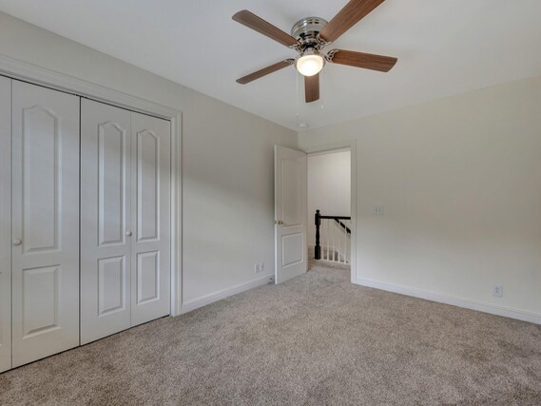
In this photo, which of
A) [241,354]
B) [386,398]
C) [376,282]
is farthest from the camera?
[376,282]

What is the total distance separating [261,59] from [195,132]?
3.52 feet

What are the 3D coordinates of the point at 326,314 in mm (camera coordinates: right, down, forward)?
(593, 1183, 2683)

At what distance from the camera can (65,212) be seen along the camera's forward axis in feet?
6.36

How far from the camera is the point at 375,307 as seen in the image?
9.38ft

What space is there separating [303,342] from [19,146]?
2.62m

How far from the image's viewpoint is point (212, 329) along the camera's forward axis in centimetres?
233

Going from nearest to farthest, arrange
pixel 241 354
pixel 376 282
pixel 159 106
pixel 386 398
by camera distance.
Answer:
pixel 386 398
pixel 241 354
pixel 159 106
pixel 376 282

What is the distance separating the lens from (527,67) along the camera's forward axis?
233 centimetres

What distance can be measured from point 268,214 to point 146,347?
217cm

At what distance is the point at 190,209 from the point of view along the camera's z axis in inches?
107

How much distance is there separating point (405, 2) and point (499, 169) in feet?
6.85

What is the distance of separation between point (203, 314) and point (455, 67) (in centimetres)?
341

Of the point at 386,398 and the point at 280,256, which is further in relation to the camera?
the point at 280,256

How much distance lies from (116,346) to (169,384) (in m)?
0.72

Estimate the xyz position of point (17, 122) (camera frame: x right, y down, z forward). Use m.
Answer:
(-1.78, -0.57, 1.74)

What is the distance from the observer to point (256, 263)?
351cm

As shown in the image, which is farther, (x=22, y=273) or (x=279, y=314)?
(x=279, y=314)

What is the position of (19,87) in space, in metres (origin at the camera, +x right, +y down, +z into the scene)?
(-1.79, -0.83, 1.76)

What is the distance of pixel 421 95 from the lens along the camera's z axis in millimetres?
2927

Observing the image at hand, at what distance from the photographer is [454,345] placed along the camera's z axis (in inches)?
82.8

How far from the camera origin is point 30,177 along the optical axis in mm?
1789

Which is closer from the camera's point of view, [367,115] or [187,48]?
[187,48]
